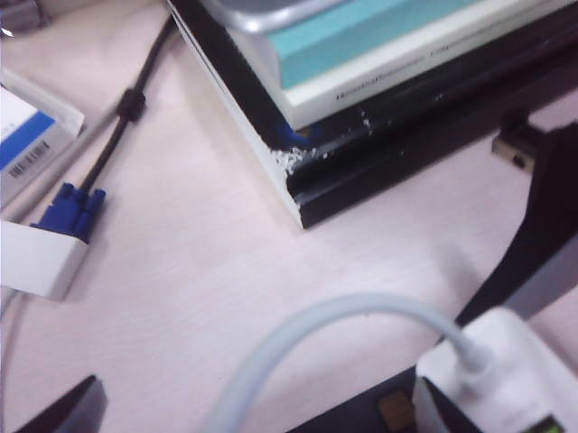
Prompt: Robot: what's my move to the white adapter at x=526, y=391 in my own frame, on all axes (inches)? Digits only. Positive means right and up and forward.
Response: +2.6, -0.3, +0.2

